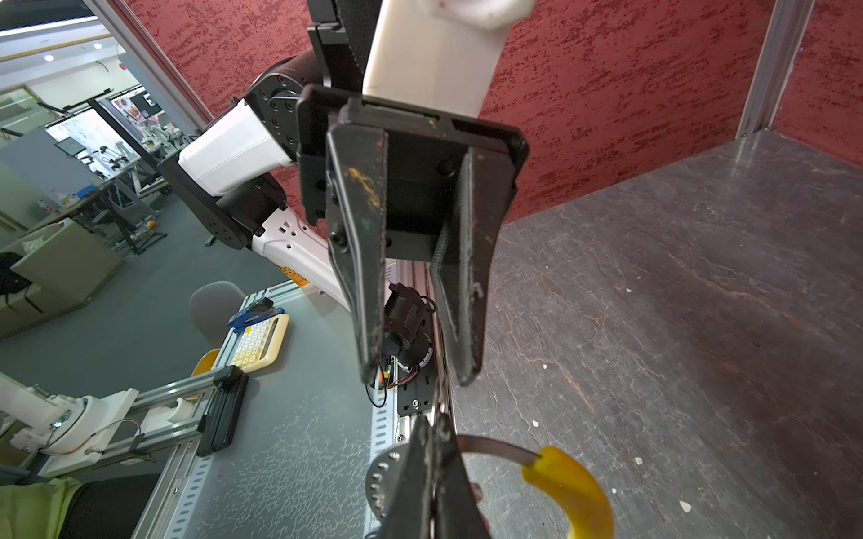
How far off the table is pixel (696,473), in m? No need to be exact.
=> 0.00 m
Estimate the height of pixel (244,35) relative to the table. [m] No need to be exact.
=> 0.48 m
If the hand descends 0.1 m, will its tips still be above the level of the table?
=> yep
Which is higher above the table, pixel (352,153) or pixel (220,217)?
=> pixel (352,153)
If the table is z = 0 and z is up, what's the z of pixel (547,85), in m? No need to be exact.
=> 0.22 m
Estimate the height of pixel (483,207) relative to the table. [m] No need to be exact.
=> 0.39 m
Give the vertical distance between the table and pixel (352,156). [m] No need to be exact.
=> 0.42 m
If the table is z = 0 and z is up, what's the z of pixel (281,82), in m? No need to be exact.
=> 0.44 m
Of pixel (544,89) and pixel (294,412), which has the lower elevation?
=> pixel (294,412)
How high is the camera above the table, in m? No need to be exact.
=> 0.46 m
